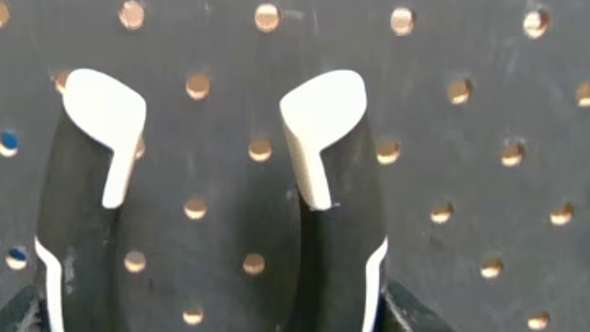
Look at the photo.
1. So how far away from us is the spot at [193, 287] in this picture, in centimeters? Answer in JSON.
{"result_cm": 11.5}
2. How far does the camera sit from the spot at [420, 195], in centimeters? Answer in JSON.
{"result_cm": 11.7}
3. Can you tell how far the spot at [139, 177] is from the camera, in centimeters? Answer in JSON.
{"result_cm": 10.4}
4. Compute the depth of the spot at [438, 269] in camera coordinates. (in centimeters) Answer in JSON.
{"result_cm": 12.4}
5. how far is the spot at [139, 177] from the spot at [4, 208] in real life
(in centimeters) Answer in JSON.
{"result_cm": 2.9}
6. distance camera the spot at [4, 208]
(in centimeters) Answer in JSON.
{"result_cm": 10.2}
7. What distance is the spot at [450, 108] from the camera at, in centimeters? Answer in JSON.
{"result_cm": 11.1}
8. camera to the spot at [275, 316] distance pls
(in centimeters) Answer in JSON.
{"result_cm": 12.1}
